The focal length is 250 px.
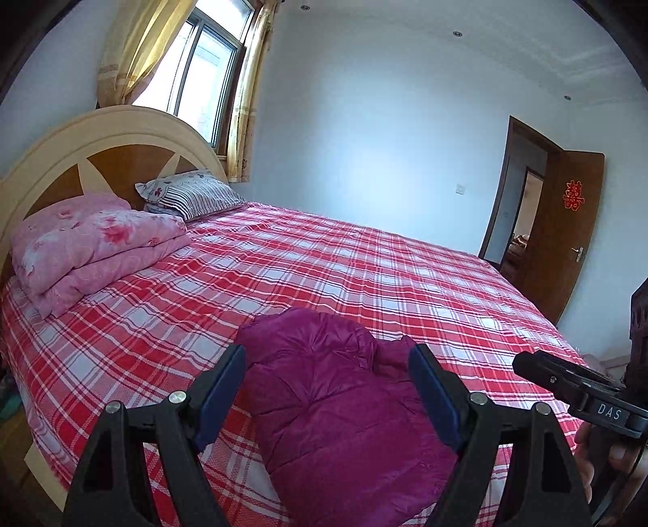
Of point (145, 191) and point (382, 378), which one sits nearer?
point (382, 378)

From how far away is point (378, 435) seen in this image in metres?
0.210

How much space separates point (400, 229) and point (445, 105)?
54.63 inches

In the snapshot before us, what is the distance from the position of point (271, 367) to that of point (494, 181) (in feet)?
8.874

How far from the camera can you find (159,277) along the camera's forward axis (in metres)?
0.510

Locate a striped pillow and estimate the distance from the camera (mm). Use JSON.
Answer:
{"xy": [194, 196], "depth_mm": 953}

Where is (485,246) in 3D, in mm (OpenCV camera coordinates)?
(1711, -355, 2275)

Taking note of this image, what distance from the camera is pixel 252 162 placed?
7.371 ft

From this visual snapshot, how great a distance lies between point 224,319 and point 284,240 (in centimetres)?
55.6

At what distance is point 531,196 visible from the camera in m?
3.199

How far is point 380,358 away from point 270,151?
2.389 m

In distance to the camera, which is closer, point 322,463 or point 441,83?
point 322,463

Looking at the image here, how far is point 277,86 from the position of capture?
1.876 metres

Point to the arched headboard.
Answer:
(101,138)

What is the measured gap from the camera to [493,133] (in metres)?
1.767

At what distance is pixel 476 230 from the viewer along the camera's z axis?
87.48 inches

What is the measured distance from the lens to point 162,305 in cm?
42.5

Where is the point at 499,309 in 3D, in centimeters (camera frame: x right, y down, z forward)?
(61.5, 10.8, 72.9)

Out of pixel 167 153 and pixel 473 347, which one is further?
pixel 167 153
